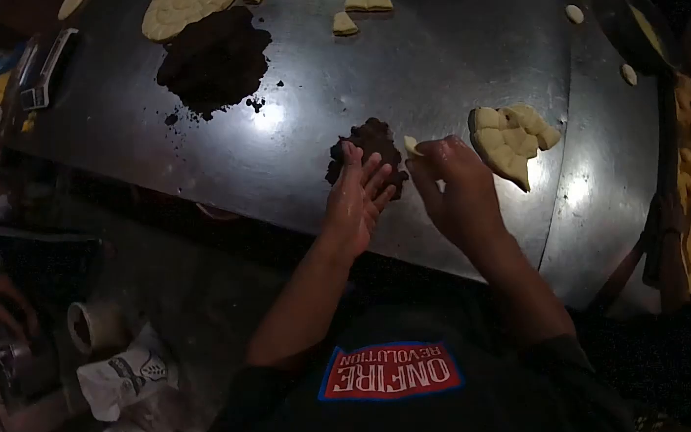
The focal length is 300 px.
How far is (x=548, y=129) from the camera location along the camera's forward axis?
53.6 centimetres

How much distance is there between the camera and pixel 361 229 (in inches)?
14.73

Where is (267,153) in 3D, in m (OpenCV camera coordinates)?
(-0.159, -0.129, 0.593)

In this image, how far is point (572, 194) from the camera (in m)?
0.539

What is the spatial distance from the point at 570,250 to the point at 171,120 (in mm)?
1007

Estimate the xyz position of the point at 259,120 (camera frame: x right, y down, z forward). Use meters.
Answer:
(-0.183, -0.206, 0.602)

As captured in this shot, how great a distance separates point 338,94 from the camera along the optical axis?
60.7 centimetres

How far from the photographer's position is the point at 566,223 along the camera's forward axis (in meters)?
0.541

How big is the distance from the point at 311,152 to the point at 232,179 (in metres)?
0.178

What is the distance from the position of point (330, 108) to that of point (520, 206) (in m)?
0.444

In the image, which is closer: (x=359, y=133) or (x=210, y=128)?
(x=359, y=133)

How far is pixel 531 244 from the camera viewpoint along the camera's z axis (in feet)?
1.815

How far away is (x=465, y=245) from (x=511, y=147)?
0.361 metres

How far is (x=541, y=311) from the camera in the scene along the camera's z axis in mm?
281

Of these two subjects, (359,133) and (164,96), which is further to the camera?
(164,96)

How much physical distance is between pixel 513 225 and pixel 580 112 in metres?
0.366

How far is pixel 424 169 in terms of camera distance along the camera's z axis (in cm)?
30.0

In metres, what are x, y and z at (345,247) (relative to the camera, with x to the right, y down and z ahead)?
(0.000, 0.038, 0.361)

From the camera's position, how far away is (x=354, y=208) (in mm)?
362

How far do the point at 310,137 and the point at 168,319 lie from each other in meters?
1.471

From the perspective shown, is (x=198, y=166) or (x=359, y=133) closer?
(x=359, y=133)
